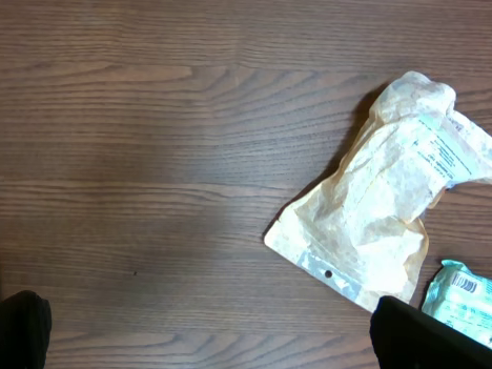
Prompt: Checking alignment with the beige pouch located at x=347, y=232: does the arm go left or right?
Response: Right.

Prompt: fingertips—the blue-green packet located at x=471, y=303 distance?
Response: 38.1 cm.

Prompt: From the tips of the fingers, how far forward along the approach axis is the beige pouch located at x=347, y=232?
Response: 20.8 cm.

